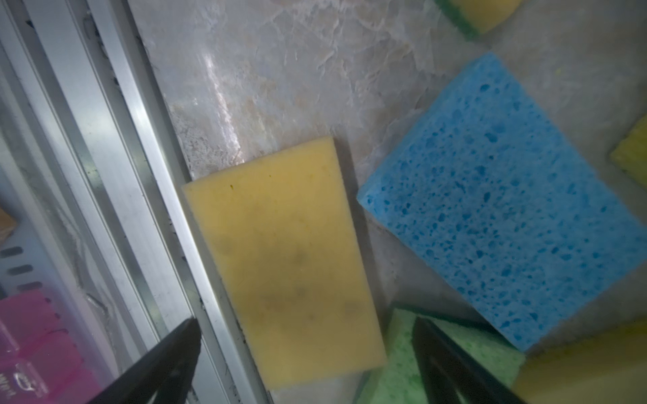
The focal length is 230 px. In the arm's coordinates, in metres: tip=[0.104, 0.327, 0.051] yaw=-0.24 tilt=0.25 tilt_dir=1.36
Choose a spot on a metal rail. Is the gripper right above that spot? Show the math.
Metal rail: pixel (157, 196)
Where the gripper would land: (311, 294)
Error right in the image ≈ -0.086 m
Error up in the image ≈ 0.045 m
Image right, in the arm's axes = (cos(yaw), sin(yaw)) = (cos(-0.24), sin(-0.24)) = (0.971, -0.238)
Image up, in the arm's axes = (-sin(yaw), cos(yaw)) = (0.238, 0.971)
Move = error right × image right + error up × image up = -0.086 × (0.971, -0.238) + 0.045 × (0.238, 0.971) = (-0.073, 0.064) m
Goal = tip + move = (0.104, 0.327) + (-0.073, 0.064) = (0.031, 0.391) m
Length of the move = √((-0.073)² + 0.064²) = 0.097 m
Lined up (within 0.02 m)? 0.097 ≥ 0.02, so no
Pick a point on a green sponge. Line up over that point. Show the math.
Green sponge: pixel (388, 374)
Where the gripper would land: (311, 294)
Error right in the image ≈ 0.045 m
Error up in the image ≈ -0.049 m
Image right, in the arm's axes = (cos(yaw), sin(yaw)) = (cos(-0.24), sin(-0.24)) = (0.971, -0.238)
Image up, in the arm's axes = (-sin(yaw), cos(yaw)) = (0.238, 0.971)
Move = error right × image right + error up × image up = 0.045 × (0.971, -0.238) + (-0.049) × (0.238, 0.971) = (0.032, -0.058) m
Goal = tip + move = (0.104, 0.327) + (0.032, -0.058) = (0.136, 0.269) m
Length of the move = √(0.032² + (-0.058)²) = 0.066 m
Lined up to begin with (within 0.02 m)? 0.066 ≥ 0.02, so no
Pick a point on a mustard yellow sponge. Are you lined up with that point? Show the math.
Mustard yellow sponge: pixel (283, 261)
Where the gripper would land: (311, 294)
Error right in the image ≈ -0.014 m
Error up in the image ≈ 0.017 m
Image right, in the arm's axes = (cos(yaw), sin(yaw)) = (cos(-0.24), sin(-0.24)) = (0.971, -0.238)
Image up, in the arm's axes = (-sin(yaw), cos(yaw)) = (0.238, 0.971)
Move = error right × image right + error up × image up = -0.014 × (0.971, -0.238) + 0.017 × (0.238, 0.971) = (-0.010, 0.020) m
Goal = tip + move = (0.104, 0.327) + (-0.010, 0.020) = (0.094, 0.347) m
Length of the move = √((-0.010)² + 0.020²) = 0.022 m
Lined up (within 0.02 m)? 0.022 ≥ 0.02, so no
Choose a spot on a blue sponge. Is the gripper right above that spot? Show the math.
Blue sponge: pixel (491, 209)
Where the gripper would land: (311, 294)
Error right in the image ≈ 0.086 m
Error up in the image ≈ 0.044 m
Image right, in the arm's axes = (cos(yaw), sin(yaw)) = (cos(-0.24), sin(-0.24)) = (0.971, -0.238)
Image up, in the arm's axes = (-sin(yaw), cos(yaw)) = (0.238, 0.971)
Move = error right × image right + error up × image up = 0.086 × (0.971, -0.238) + 0.044 × (0.238, 0.971) = (0.094, 0.022) m
Goal = tip + move = (0.104, 0.327) + (0.094, 0.022) = (0.198, 0.349) m
Length of the move = √(0.094² + 0.022²) = 0.097 m
Lined up (within 0.02 m)? 0.097 ≥ 0.02, so no
